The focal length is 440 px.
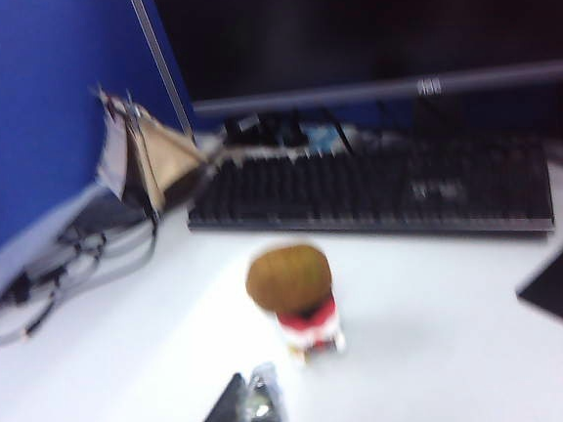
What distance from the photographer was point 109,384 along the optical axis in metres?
0.431

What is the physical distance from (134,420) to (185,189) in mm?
359

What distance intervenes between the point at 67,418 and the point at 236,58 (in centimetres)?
41.7

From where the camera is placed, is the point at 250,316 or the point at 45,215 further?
the point at 45,215

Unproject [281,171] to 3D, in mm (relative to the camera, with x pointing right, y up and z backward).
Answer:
(-1, 54, -607)

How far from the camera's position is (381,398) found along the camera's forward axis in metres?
0.351

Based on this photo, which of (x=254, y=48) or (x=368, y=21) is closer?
(x=368, y=21)

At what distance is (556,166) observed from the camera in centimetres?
53.6

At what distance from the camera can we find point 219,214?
0.584 m

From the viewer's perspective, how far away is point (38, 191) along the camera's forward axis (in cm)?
65.9

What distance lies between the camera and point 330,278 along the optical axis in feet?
1.186

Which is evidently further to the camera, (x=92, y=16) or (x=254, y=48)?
(x=92, y=16)

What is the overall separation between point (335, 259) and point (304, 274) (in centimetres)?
15.9

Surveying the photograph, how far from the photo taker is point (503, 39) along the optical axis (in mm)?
423

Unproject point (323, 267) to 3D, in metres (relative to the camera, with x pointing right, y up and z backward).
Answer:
(0.033, -0.044, -0.350)

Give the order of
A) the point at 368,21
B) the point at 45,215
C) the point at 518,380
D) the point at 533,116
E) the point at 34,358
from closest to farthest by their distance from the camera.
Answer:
the point at 518,380 → the point at 368,21 → the point at 34,358 → the point at 533,116 → the point at 45,215

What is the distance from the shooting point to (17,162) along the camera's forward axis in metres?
0.626

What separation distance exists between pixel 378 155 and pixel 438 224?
138 millimetres

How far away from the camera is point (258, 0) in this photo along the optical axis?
0.482m

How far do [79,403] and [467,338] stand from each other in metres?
0.354

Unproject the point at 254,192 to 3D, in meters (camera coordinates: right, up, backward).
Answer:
(-0.036, 0.024, -0.588)

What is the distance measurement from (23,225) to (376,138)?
0.524 m

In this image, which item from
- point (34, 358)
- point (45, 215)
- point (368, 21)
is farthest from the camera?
point (45, 215)
